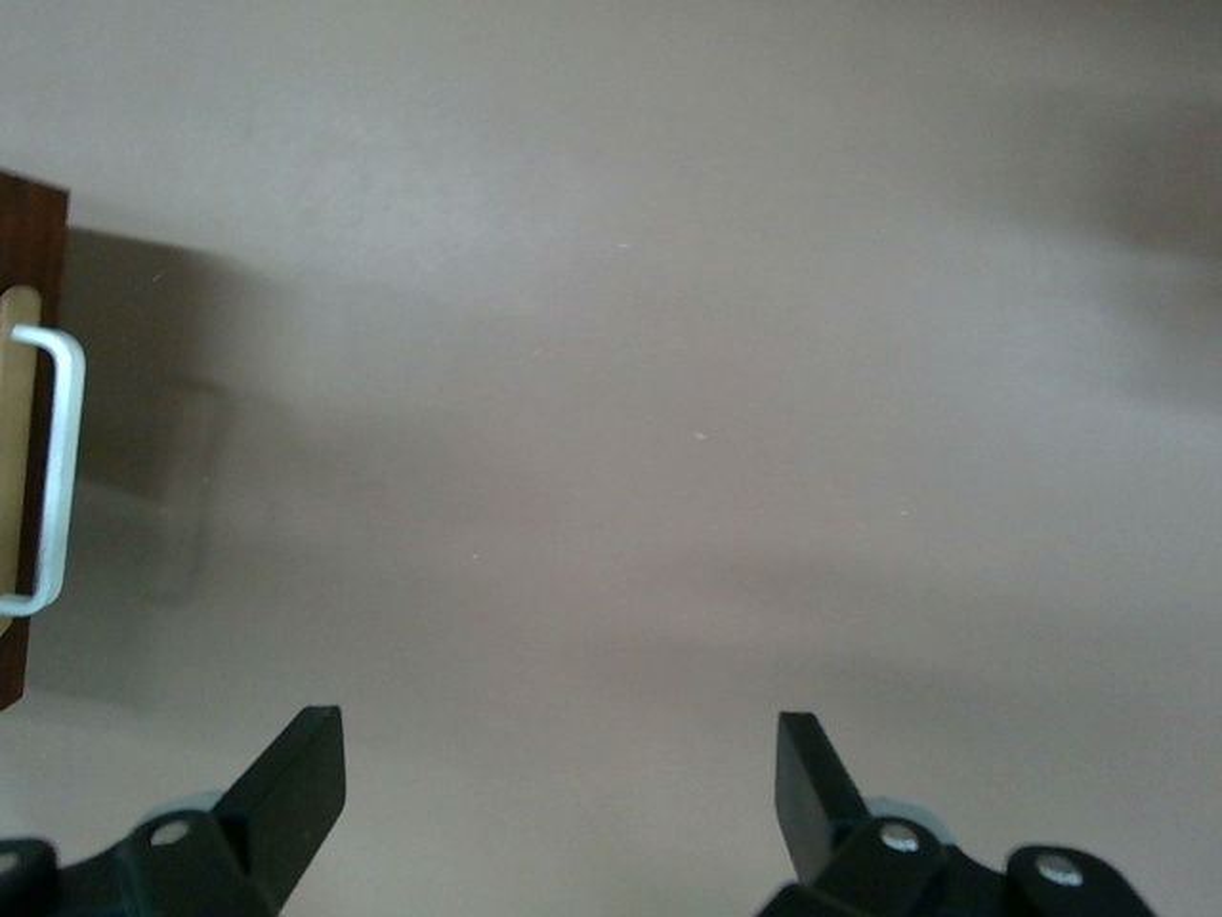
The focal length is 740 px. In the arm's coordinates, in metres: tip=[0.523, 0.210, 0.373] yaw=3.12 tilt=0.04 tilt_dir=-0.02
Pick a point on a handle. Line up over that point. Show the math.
Handle: at (58, 469)
Going straight down, the gripper lands at: (617, 483)
Offset right in the image ≈ -0.310 m
Offset up in the image ≈ 0.029 m
Image right, in the arm's axes = (cos(yaw), sin(yaw)) = (cos(3.12), sin(3.12)) = (-1.000, 0.022)
Image up, in the arm's axes = (-sin(yaw), cos(yaw)) = (-0.022, -1.000)
Move = offset right × image right + offset up × image up = -0.310 × (-1.000, 0.022) + 0.029 × (-0.022, -1.000) = (0.309, -0.036) m
Target = tip + move = (0.523, 0.210) + (0.309, -0.036) = (0.832, 0.174) m
Length of the move = √(0.309² + (-0.036)²) = 0.311 m
Lined up before moving (within 0.02 m)? 0.311 ≥ 0.02, so no
